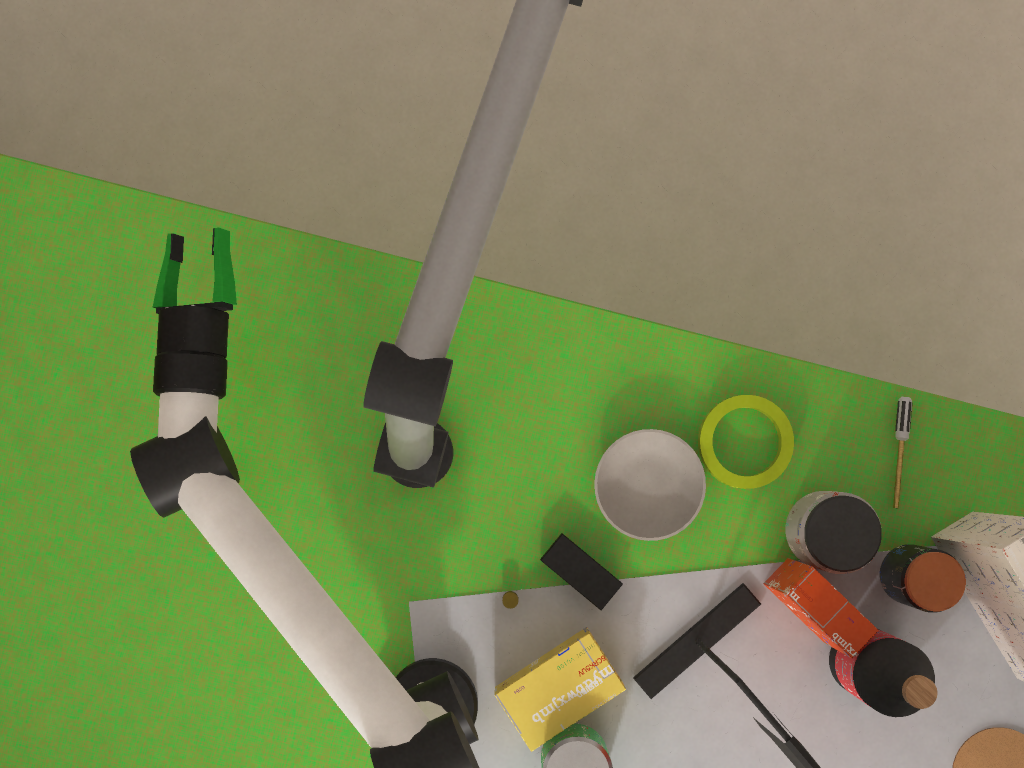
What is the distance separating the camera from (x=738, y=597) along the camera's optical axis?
2088mm

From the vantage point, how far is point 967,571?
79.34 inches

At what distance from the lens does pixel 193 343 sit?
1888mm

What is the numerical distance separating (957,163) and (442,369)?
4.491 ft

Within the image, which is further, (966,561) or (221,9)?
(221,9)

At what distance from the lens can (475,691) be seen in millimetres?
2074

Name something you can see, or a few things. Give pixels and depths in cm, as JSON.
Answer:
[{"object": "box", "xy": [559, 689], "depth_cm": 202.1}]

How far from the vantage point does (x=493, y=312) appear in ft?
6.945

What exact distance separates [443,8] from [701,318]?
585 mm

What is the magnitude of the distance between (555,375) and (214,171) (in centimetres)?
85.6

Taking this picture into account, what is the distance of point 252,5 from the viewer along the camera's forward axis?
2.768 m

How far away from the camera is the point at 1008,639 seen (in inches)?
79.33

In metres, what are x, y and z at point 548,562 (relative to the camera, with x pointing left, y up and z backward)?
(-0.040, -0.194, -2.075)

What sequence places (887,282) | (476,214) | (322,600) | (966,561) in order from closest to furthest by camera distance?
(476,214), (322,600), (966,561), (887,282)

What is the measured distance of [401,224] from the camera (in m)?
2.754

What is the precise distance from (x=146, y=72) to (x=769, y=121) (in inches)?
35.68

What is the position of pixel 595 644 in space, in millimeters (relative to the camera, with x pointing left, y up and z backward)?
(-89, -277, -2023)

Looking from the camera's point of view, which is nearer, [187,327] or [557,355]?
[187,327]
